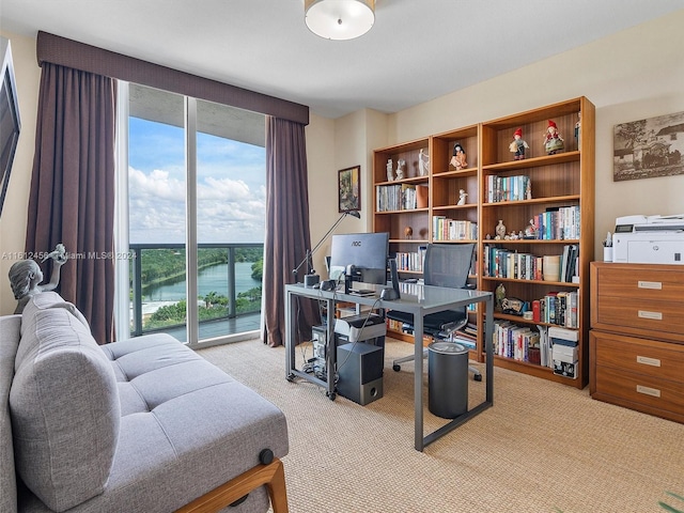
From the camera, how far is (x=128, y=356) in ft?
6.35

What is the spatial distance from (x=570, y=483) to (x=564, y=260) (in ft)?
5.31

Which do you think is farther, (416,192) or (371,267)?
(416,192)

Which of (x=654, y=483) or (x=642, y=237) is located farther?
(x=642, y=237)

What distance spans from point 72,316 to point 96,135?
1.97 metres

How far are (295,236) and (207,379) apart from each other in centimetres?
246

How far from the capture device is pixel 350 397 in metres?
2.39

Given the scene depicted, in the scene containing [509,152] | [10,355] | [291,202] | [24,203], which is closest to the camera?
[10,355]

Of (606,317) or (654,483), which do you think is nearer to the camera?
(654,483)

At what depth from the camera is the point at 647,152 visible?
2.47 meters

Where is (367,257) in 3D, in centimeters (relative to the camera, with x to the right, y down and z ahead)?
(16, 0, 227)

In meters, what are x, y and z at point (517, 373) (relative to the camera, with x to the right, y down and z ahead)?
(1.41, 0.94, 2.90)

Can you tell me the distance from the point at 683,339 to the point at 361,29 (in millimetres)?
2593

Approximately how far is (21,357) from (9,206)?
213cm

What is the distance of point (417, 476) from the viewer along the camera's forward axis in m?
1.63

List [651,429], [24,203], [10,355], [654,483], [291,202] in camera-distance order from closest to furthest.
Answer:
[10,355] < [654,483] < [651,429] < [24,203] < [291,202]

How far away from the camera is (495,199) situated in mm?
3111

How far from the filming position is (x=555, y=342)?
266 cm

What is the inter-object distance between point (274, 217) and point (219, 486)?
2.90m

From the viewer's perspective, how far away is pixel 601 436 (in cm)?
193

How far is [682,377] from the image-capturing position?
6.69 ft

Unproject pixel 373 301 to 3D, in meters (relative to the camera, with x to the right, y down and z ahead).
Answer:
(0.18, 0.26, 2.06)

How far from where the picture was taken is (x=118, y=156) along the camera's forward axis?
298 cm
